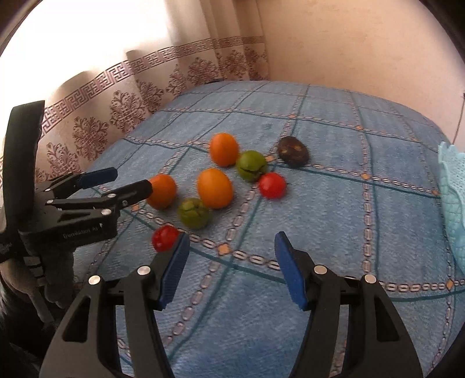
Please tell me the depth of the green fruit at <250, 164> as seen from the camera. Give it in mm. Answer in JSON.
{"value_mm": 184}

Jaw opening for the orange at <215, 190>? Give it in mm. Answer in JSON.
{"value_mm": 33}

Would you say the orange at <215, 190> or the red tomato at <163, 238> is farther from the camera? Answer in JSON.
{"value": "orange"}

